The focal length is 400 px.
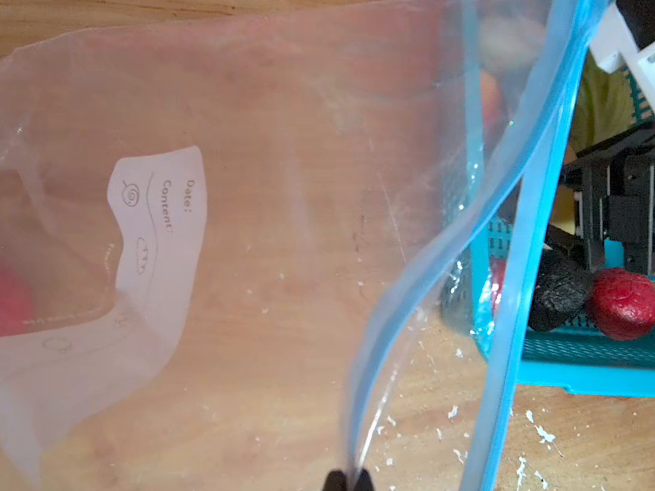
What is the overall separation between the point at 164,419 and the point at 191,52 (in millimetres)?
275

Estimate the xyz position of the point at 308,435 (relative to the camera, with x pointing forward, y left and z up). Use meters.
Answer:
(0.292, 0.013, -0.132)

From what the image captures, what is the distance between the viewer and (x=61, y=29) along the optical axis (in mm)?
331

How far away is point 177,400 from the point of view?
11.02 inches

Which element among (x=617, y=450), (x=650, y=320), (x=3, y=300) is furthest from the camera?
(x=617, y=450)

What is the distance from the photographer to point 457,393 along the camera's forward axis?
0.324 m

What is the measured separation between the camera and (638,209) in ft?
0.723

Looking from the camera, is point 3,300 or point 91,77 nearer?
point 3,300

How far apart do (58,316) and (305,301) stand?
0.556 feet

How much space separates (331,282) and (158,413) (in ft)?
0.498

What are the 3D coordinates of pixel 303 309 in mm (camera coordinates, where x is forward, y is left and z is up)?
(315, 17, -48)

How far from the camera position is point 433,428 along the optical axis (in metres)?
0.312

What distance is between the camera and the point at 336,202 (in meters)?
0.345

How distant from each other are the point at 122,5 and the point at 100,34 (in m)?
0.033

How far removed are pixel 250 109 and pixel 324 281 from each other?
151 mm

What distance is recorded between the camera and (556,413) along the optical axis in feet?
1.112

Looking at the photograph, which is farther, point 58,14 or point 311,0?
point 311,0

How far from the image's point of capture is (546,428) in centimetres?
33.3

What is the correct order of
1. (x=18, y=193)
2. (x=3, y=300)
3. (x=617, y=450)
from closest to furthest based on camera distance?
1. (x=3, y=300)
2. (x=18, y=193)
3. (x=617, y=450)

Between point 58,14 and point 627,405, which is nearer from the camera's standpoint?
point 58,14

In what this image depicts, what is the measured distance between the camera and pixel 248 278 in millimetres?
312

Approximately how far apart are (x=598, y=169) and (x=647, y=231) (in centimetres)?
4.2

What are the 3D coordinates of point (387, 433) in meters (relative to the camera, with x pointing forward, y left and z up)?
(0.304, -0.047, -0.137)
